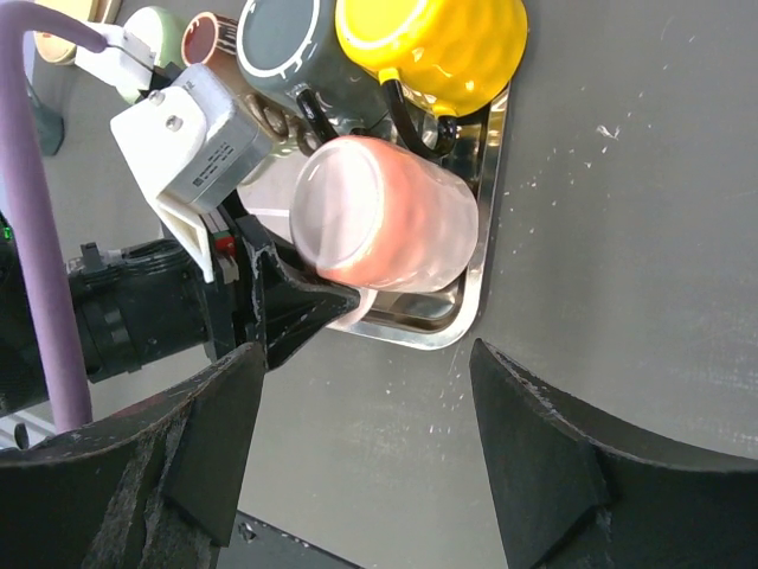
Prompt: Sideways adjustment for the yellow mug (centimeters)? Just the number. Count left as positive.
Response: -3.9

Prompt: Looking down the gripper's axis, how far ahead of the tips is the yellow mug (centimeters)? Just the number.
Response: 17.7

